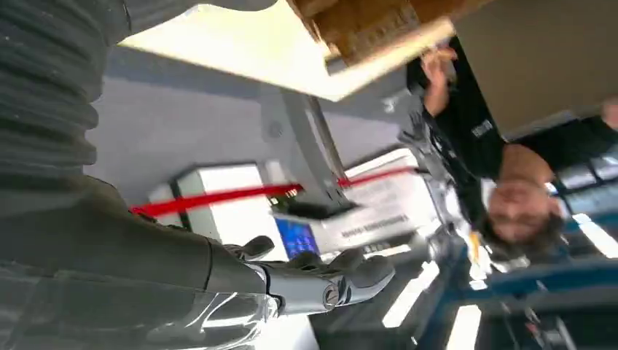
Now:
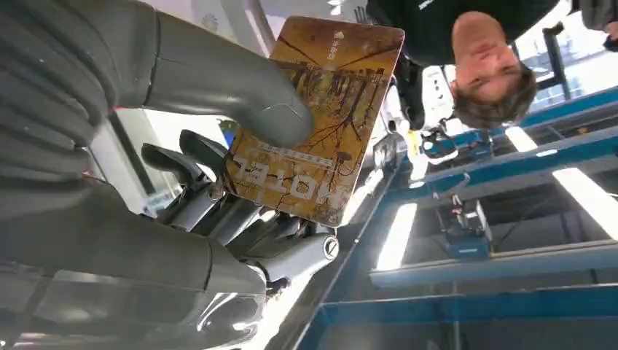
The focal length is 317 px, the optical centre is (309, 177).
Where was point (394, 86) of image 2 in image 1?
[453, 188]
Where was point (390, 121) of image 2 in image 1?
[448, 221]
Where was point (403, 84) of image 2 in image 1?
[462, 184]
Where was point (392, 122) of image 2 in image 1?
[451, 223]
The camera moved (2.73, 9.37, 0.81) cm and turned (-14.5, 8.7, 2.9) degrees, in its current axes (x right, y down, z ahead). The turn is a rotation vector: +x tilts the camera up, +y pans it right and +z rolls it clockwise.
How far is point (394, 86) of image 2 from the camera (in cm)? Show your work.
Match in image 1: (453, 188)
Lens distortion: small
Corrected for the turn = (453, 188) rotated by (14.5, -8.7, -2.9) degrees = (399, 102)
Disparity in y = 102 - 86 = 16 px
Pixels from centre = 102 - 177 = -75 px
Depth = (focal length * move down - pixels from centre * move ahead) / disparity = (317 * 9.37 - (-75) * 0.81) / 16 = (2970.29 - (-60.75)) / 16 = 3031.04 / 16 = 189.4 cm
